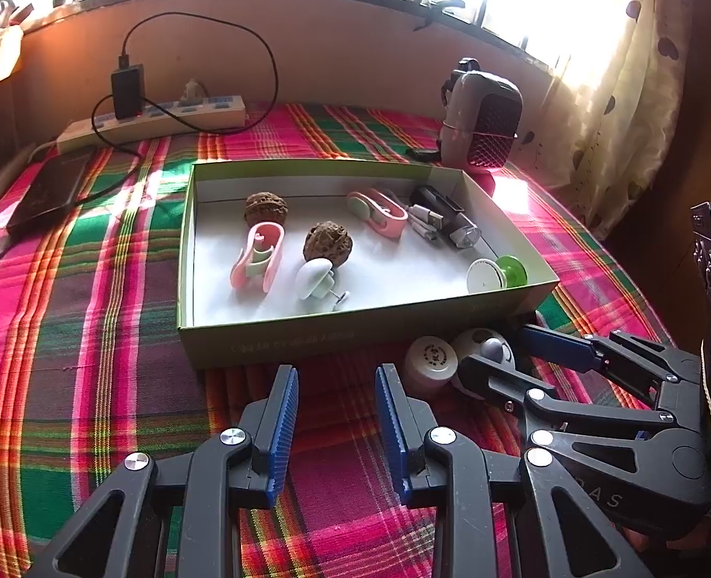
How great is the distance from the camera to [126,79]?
0.825 feet

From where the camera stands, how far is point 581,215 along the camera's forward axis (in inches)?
27.38

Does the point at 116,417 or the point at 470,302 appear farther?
the point at 470,302

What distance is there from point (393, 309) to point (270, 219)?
0.347ft

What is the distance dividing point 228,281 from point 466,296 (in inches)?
5.29

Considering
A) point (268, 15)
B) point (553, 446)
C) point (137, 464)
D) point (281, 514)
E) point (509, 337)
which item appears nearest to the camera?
point (137, 464)

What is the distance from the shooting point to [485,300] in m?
0.17

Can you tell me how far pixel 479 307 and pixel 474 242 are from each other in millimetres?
95

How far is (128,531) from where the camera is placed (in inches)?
1.52

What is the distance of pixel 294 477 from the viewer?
120mm

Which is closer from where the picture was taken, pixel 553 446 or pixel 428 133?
pixel 553 446

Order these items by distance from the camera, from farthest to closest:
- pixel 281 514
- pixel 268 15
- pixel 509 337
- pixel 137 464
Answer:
pixel 268 15, pixel 509 337, pixel 281 514, pixel 137 464

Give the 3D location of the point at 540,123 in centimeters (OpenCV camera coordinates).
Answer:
(46.1, -40.2, 62.7)

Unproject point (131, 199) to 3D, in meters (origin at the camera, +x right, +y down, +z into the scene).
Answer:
(-0.187, -0.077, 0.217)

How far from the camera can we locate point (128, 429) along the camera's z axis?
111 millimetres

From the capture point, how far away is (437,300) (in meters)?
0.16

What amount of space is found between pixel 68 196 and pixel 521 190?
1.734ft

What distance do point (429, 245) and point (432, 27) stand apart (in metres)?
0.46

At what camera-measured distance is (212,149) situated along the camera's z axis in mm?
294

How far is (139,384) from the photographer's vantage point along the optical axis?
0.13m

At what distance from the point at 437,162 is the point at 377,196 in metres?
0.18

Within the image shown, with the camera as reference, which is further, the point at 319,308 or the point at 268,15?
the point at 268,15

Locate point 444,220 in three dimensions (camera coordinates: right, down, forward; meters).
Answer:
(0.072, -0.055, 0.251)
